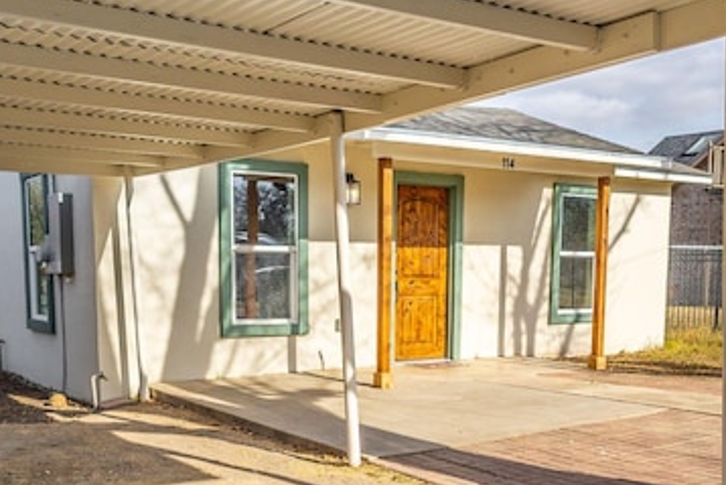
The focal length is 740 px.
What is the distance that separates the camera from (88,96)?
4.48 m

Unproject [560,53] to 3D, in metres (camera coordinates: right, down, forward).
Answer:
(1.05, -1.01, 3.97)

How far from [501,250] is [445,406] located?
140 inches

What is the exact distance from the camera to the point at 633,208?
1105 centimetres

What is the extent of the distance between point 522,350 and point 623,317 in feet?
6.34

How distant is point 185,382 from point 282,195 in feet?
7.66

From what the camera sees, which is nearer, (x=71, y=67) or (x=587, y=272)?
(x=71, y=67)

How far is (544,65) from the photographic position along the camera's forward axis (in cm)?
406

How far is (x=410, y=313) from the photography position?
9.17 m

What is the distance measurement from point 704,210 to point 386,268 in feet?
60.1

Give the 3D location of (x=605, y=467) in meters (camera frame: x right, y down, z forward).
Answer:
(1.63, 1.52, 4.99)

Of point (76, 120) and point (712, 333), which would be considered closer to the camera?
point (76, 120)

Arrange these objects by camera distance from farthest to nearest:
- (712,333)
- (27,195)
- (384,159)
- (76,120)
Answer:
(712,333), (27,195), (384,159), (76,120)

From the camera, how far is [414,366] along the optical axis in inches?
357

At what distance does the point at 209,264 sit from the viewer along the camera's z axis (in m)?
8.02

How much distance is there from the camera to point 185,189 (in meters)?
7.95

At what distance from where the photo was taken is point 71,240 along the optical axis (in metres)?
7.90

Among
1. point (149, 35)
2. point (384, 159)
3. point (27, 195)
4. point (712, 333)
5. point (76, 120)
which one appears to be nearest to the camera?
point (149, 35)

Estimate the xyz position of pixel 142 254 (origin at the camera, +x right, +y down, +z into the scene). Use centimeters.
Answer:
(-232, 13, 773)

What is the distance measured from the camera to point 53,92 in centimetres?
432

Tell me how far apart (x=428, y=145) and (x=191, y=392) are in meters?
3.62

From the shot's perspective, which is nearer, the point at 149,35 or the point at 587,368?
the point at 149,35

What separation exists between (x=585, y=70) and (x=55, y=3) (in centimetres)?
262
